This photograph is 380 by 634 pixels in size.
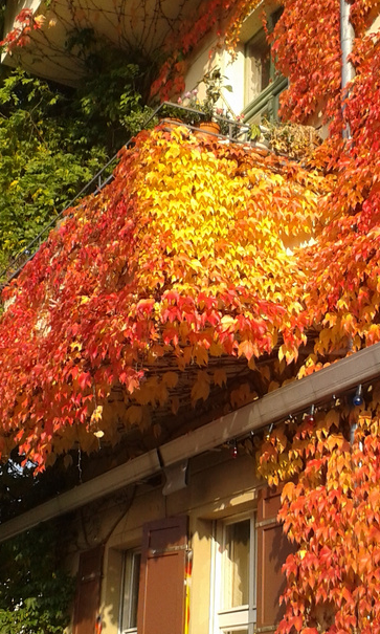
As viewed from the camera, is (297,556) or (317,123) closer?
(297,556)

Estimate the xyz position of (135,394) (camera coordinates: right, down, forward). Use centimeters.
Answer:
(-41, 59, 807)

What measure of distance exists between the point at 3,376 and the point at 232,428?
2079 mm

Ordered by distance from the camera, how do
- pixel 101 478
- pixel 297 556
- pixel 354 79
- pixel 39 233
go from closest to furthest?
pixel 297 556, pixel 354 79, pixel 101 478, pixel 39 233

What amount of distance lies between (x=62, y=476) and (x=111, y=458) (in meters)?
1.18

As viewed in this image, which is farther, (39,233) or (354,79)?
(39,233)

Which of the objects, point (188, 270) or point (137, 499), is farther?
point (137, 499)

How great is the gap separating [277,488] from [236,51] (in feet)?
16.3

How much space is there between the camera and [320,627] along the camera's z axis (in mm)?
6590

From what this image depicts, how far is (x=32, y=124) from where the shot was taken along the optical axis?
1260 cm

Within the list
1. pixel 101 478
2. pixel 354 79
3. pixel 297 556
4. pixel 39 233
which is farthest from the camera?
pixel 39 233

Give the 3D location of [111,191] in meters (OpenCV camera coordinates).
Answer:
(-0.59, -0.95, 7.95)

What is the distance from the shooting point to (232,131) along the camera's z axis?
29.5ft

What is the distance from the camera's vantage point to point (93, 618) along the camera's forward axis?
9894 millimetres

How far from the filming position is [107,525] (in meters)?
10.1

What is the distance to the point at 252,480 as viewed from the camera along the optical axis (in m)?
7.91

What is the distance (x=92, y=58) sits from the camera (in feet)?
40.2

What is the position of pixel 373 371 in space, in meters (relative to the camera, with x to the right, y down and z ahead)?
(1.10, 0.33, 6.30)

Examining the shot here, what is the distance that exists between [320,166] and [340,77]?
2.65ft

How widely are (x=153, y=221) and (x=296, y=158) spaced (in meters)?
1.53

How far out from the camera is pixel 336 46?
8429 millimetres

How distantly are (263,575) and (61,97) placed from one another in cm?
726

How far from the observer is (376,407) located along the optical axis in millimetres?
6599
